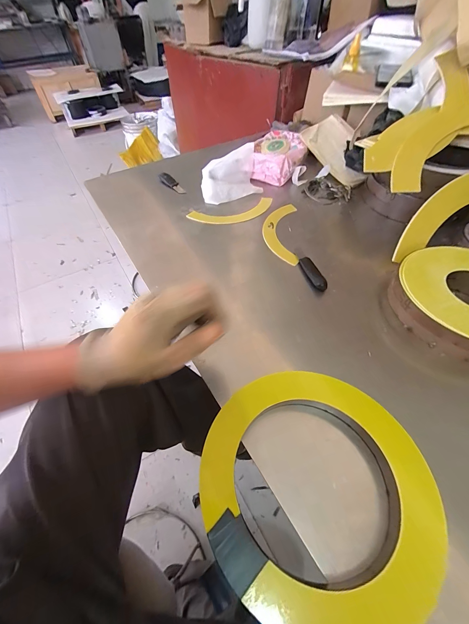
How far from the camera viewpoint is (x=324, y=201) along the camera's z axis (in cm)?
61.7

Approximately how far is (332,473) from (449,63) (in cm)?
80.1

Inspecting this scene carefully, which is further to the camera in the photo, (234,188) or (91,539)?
(234,188)

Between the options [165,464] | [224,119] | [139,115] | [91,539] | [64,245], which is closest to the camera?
[91,539]

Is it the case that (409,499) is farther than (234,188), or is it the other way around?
(234,188)

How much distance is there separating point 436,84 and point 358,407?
2.329ft

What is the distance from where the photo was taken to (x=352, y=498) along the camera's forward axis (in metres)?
0.25

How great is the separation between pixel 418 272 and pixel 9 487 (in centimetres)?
62.5

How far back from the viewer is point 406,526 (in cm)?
22.2

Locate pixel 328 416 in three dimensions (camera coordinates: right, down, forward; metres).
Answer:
(0.106, 0.121, 0.299)

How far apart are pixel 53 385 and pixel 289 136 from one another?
0.80 meters

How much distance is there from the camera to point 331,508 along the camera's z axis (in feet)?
0.80

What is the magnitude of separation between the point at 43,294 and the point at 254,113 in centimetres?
152.9

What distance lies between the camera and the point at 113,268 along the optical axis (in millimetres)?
1561

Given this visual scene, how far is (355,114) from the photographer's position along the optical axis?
750 millimetres

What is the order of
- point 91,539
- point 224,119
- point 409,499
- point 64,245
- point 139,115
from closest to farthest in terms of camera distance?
point 409,499, point 91,539, point 224,119, point 64,245, point 139,115

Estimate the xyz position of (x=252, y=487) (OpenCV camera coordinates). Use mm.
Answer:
(59, 612, 876)

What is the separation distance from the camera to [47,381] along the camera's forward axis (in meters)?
0.26

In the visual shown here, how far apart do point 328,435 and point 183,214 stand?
50.1 cm

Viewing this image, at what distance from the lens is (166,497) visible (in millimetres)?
831

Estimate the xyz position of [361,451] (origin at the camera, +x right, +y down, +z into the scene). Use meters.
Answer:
(0.132, 0.148, 0.275)

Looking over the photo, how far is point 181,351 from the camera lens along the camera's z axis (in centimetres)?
23.1
